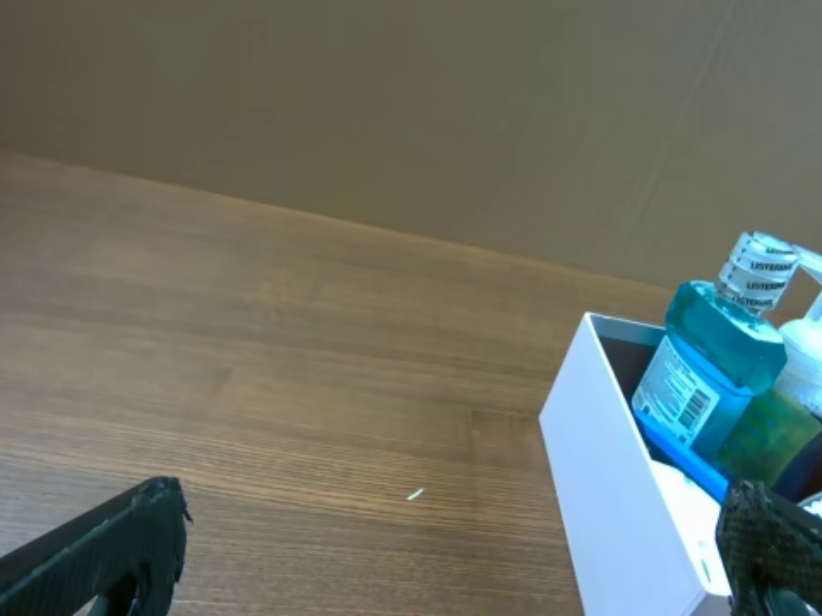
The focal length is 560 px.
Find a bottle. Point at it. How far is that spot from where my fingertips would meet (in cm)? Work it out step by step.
Where the fingertips would meet: at (448, 505), depth: about 9.5 cm
Bottle: at (718, 360), depth: about 30.4 cm
Forward = object depth - fingertip depth = 30.4 - 9.5 = 20.9 cm
Right of the fingertips: about 14.6 cm
Down from the fingertips: about -0.6 cm
Total distance = sqrt(forward^2 + right^2 + down^2) = sqrt(20.9^2 + 14.6^2 + (-0.6)^2) = 25.5 cm
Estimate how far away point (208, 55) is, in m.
0.522
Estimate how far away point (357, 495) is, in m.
0.304
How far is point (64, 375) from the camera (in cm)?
32.5
